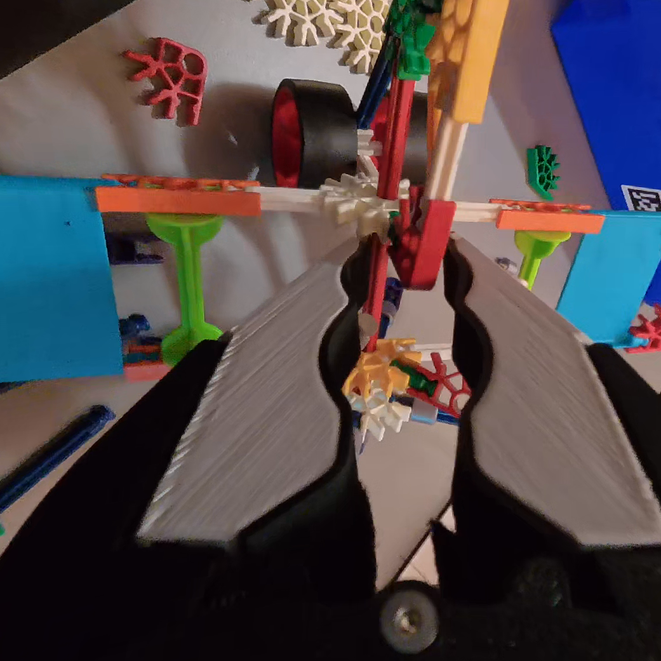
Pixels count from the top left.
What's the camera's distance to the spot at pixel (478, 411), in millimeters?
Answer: 79 mm.
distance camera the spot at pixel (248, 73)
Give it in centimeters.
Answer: 18.6 cm.
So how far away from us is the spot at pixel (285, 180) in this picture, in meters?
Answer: 0.189 m.
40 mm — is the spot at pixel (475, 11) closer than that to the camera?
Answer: Nope.
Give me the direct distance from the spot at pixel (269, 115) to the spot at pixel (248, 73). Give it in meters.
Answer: 0.016 m.
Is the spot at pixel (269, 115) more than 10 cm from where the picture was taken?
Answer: Yep.
